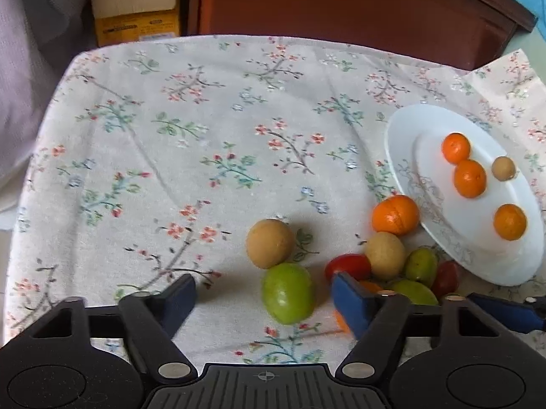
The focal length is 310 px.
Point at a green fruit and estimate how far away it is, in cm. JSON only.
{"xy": [288, 297], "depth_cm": 15.4}
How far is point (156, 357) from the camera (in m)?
0.063
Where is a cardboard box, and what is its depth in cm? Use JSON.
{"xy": [136, 1], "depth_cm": 34.0}
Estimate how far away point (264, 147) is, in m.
0.239
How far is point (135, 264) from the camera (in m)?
0.170
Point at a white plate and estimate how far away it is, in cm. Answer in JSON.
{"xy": [401, 148], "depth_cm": 25.1}
